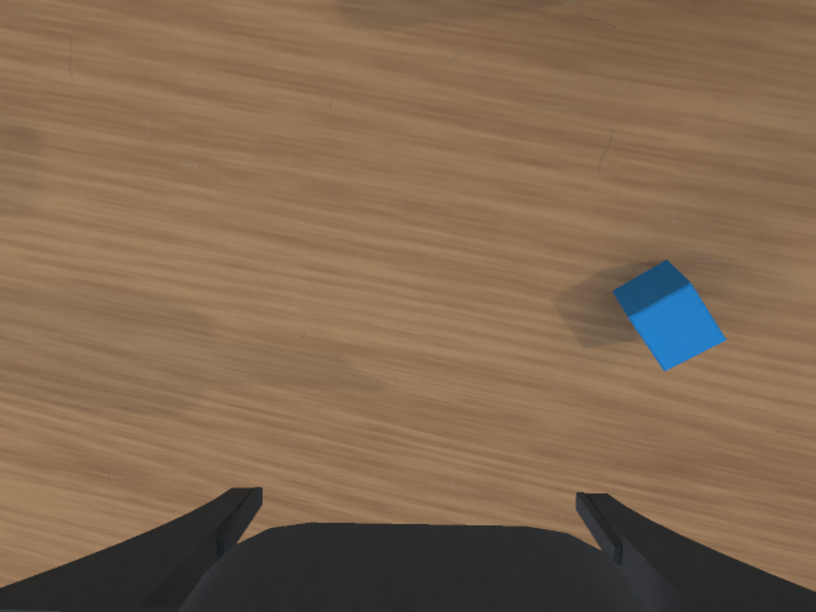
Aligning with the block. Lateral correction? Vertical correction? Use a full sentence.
In its own frame, the gripper should go toward the block by 8.3 cm right and 4.6 cm up.
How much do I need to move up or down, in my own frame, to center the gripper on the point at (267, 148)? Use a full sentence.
Measured in the wrist cam image, the point at (267, 148)'s vertical distance from the end effector's aim line is 10.7 cm up.
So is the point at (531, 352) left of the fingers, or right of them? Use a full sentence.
Relative to my fingers, the point at (531, 352) is on my right.
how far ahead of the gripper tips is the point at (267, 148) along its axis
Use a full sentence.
Depth-wise, along the approach, the point at (267, 148) lies in front of the fingers by 6.5 cm.
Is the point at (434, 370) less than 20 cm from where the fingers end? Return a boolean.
True
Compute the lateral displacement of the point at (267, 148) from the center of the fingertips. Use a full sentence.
To be in line with the point at (267, 148), the fingertips should slide 5.8 cm left.
